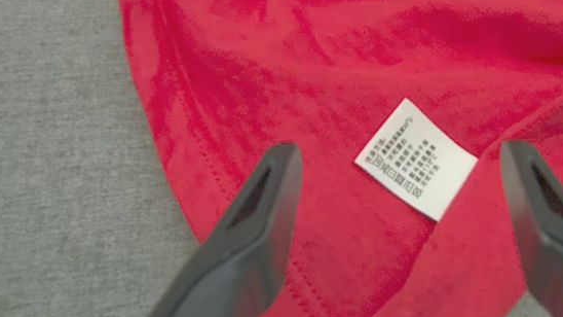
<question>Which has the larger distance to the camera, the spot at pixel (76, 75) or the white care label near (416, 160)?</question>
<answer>spot at pixel (76, 75)</answer>
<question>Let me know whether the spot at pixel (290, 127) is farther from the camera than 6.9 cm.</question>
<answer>Yes</answer>
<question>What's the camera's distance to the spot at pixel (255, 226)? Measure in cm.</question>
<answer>8.7</answer>
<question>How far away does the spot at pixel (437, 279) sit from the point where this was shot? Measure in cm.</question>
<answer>13.8</answer>
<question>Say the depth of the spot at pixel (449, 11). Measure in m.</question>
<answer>0.174</answer>
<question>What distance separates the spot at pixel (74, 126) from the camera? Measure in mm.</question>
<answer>181</answer>
